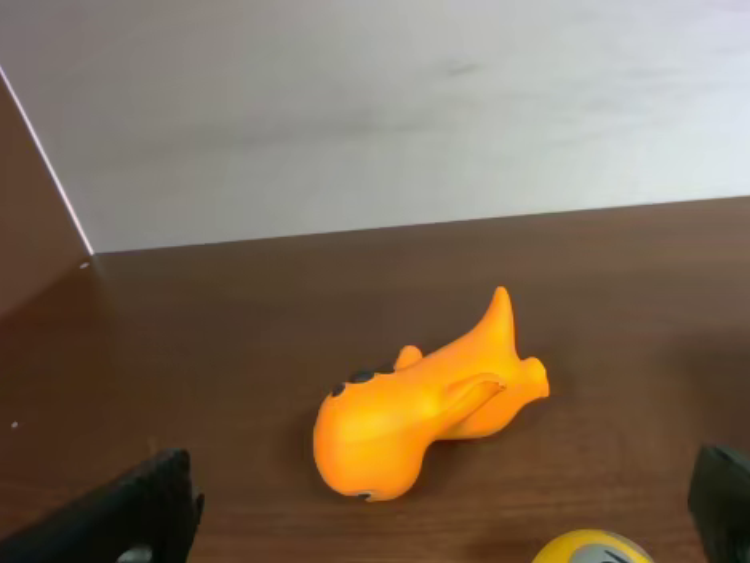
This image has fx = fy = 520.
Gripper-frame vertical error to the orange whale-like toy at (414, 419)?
Move 111 millimeters down.
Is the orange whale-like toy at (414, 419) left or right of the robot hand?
Left, judging by the image.
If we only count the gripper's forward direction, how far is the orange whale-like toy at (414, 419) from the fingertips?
Something like 146 millimeters.
